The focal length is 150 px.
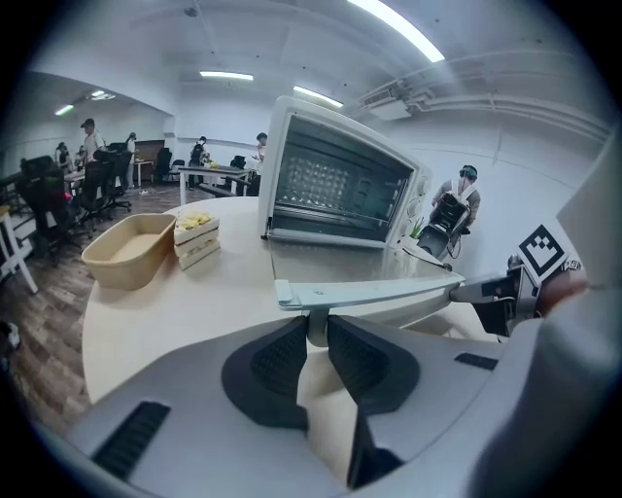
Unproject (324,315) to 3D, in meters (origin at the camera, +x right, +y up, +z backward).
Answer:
(0.009, -0.053, -0.105)

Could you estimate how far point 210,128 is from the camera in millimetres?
2805

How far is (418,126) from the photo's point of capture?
2.13 meters

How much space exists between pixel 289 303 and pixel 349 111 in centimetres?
500.9

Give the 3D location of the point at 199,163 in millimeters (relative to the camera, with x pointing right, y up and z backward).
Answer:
(-2747, 2009, -2784)

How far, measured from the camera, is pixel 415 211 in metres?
0.35

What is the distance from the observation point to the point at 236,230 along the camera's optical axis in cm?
32.3

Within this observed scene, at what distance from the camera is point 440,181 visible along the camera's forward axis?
190.7cm

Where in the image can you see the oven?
(340, 185)

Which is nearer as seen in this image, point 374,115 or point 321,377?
point 321,377

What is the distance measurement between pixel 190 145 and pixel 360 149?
4772 mm

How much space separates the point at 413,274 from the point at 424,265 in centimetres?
13.6

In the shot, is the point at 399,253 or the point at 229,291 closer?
the point at 229,291

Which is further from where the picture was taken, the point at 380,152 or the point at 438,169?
the point at 438,169

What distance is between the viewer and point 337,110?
3.27 meters

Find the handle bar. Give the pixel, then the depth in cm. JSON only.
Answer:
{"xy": [318, 329], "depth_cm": 10.6}

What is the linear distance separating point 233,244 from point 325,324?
237 millimetres

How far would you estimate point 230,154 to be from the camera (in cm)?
335.7

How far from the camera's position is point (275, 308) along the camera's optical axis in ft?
0.55
